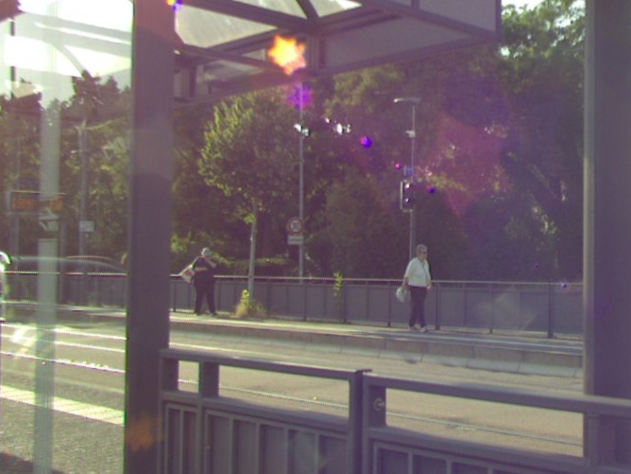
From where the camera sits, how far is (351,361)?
51.3 feet

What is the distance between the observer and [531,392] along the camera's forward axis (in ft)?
37.5

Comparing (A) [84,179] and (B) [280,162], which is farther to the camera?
(A) [84,179]

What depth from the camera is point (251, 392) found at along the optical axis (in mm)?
11911

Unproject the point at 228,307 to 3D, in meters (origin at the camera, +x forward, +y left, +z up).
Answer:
(24.41, 2.08, -1.70)

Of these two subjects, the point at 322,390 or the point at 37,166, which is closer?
the point at 37,166

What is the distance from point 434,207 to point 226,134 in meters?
12.6

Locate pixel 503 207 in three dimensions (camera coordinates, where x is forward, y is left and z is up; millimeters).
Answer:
(31041, -6273, 962)

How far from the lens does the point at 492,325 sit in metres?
17.5

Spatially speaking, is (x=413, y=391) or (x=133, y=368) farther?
(x=133, y=368)

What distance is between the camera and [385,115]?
29.0 metres

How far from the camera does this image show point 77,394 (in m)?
9.18

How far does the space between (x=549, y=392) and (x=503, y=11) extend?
26.0 ft

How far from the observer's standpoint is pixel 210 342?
772 inches

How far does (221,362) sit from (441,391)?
16.9 ft

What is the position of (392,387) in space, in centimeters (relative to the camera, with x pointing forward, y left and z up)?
(1227, -101, -189)

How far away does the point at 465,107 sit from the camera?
2865 centimetres

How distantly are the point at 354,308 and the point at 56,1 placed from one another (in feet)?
56.3

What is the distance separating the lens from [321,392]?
11.7 m

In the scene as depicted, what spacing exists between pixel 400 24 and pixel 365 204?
2774 cm

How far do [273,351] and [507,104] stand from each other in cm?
1474

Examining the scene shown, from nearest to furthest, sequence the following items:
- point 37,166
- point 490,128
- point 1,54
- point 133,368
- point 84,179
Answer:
point 37,166 < point 1,54 < point 133,368 < point 490,128 < point 84,179

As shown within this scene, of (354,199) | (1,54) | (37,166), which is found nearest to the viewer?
(37,166)
